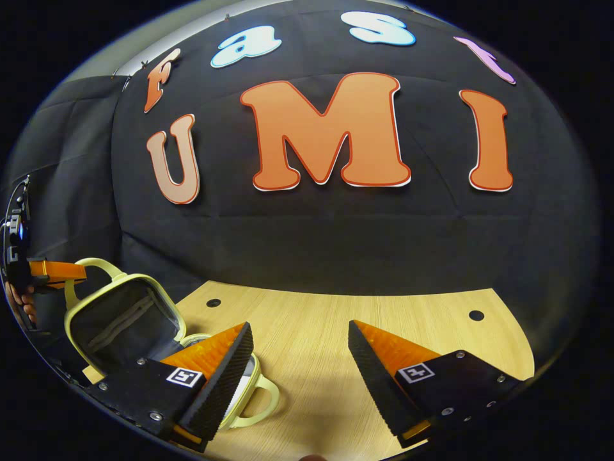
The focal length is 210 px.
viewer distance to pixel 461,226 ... 0.408 metres
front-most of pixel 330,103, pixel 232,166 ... pixel 330,103
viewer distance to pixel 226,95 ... 0.390 metres
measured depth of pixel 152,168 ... 0.521 metres
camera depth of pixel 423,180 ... 0.384 metres
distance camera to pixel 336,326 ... 0.478 metres
